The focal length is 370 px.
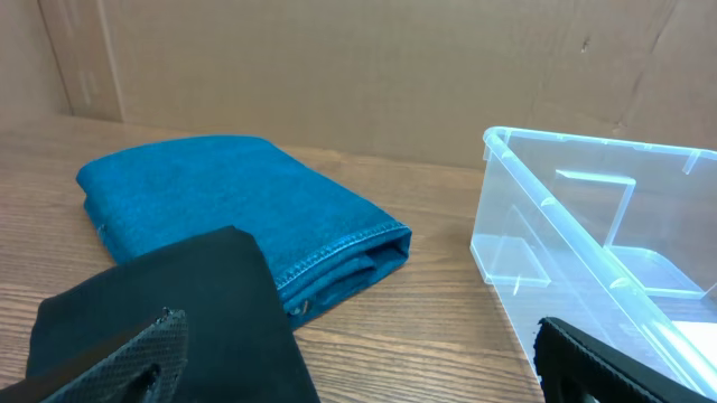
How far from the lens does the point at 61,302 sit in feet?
0.704

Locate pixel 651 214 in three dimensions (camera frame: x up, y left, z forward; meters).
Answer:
(-0.014, -0.340, 0.421)

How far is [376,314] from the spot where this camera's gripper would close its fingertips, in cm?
23.6

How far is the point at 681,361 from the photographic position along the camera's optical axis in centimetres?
14.4

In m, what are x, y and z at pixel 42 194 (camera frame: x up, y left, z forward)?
(0.009, 0.370, 0.418)

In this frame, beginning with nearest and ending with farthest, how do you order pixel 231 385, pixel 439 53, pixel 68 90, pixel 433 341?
1. pixel 231 385
2. pixel 433 341
3. pixel 439 53
4. pixel 68 90

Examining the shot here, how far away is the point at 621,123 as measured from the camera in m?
0.583

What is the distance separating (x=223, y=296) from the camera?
218 mm

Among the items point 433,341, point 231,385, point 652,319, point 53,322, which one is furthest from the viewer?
point 433,341

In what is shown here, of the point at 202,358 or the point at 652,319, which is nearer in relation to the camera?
the point at 652,319

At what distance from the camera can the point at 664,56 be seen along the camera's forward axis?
53.5 centimetres

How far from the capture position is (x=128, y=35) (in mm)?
565

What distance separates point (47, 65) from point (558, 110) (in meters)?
0.835

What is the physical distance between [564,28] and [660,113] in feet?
0.715

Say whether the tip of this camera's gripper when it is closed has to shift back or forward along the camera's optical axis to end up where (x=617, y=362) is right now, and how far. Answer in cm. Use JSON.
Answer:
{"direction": "back", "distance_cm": 2.7}

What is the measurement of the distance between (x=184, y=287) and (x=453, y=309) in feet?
0.760

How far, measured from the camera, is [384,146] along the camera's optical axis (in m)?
0.625

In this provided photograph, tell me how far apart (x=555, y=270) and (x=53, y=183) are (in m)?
0.550

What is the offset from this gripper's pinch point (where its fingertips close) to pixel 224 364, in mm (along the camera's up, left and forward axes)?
(-51, 70, 94)

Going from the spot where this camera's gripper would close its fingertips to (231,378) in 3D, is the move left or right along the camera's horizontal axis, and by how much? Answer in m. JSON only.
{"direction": "left", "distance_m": 0.065}

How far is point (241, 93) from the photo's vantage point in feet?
1.957

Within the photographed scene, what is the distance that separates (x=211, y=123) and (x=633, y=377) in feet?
2.169

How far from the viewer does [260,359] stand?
0.196 meters

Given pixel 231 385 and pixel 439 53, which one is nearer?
pixel 231 385

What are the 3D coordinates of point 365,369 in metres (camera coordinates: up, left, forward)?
(-0.126, -0.004, 0.273)

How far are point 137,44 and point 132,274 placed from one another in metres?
0.506

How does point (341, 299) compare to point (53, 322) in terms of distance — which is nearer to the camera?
point (53, 322)
